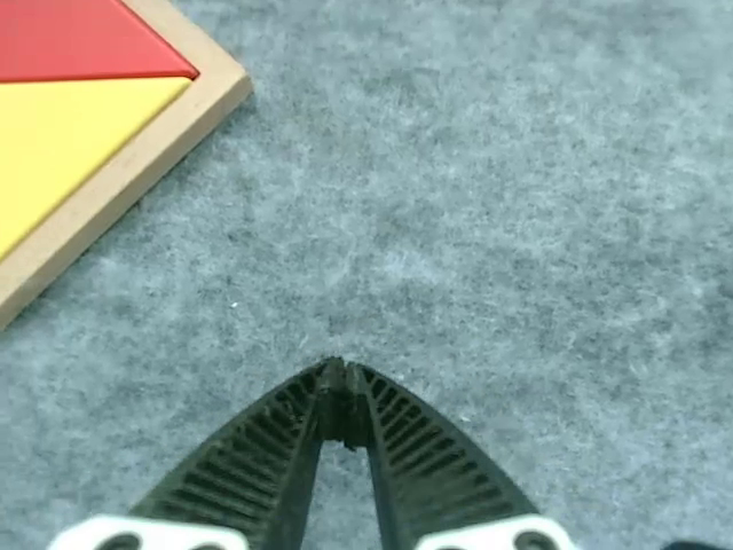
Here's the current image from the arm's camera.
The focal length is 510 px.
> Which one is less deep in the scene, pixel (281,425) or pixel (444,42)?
pixel (281,425)
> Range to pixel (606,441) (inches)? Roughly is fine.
Maybe 5 inches.
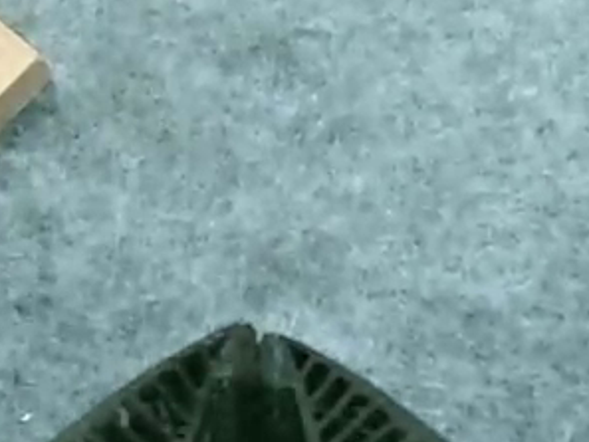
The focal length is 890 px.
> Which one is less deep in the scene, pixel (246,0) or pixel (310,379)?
pixel (310,379)
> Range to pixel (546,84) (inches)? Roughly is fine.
Maybe 6 inches.
